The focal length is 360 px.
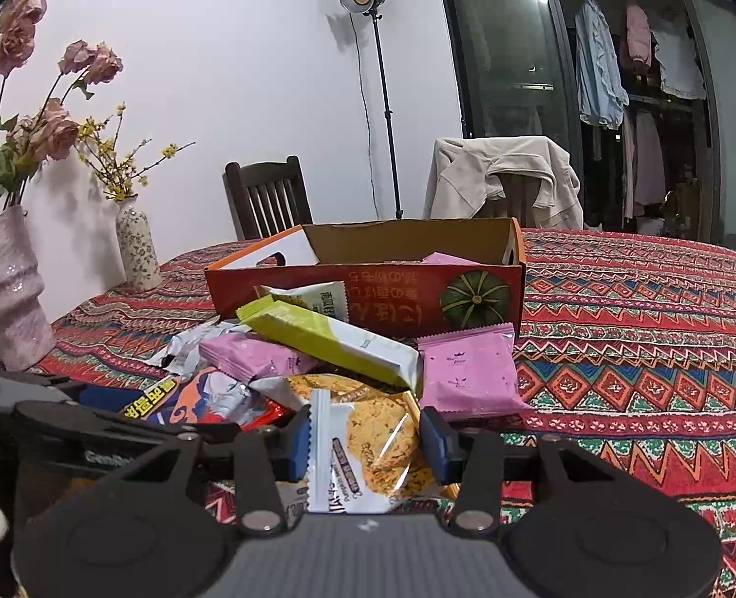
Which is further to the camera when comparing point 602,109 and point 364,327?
point 602,109

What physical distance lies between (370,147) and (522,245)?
1710 millimetres

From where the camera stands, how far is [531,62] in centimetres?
162.0

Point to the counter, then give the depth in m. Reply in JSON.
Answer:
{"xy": [636, 318], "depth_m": 0.296}

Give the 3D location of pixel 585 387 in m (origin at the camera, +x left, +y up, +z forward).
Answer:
(-0.154, -0.060, 0.216)

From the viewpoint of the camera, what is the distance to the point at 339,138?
1.629 metres

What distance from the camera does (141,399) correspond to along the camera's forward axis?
201 mm

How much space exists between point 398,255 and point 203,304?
29.2 centimetres

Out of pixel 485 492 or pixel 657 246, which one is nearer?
pixel 485 492

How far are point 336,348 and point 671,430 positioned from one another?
0.783 feet

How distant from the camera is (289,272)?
1.081ft

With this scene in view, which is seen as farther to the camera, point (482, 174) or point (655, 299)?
point (482, 174)

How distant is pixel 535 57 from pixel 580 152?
2.082ft

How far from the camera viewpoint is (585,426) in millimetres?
184

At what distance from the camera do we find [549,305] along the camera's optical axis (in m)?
0.351

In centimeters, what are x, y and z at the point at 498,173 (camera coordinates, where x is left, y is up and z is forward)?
(-45.4, 44.7, 116.1)

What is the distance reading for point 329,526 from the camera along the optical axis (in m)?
0.052

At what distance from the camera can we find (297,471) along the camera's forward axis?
0.090m
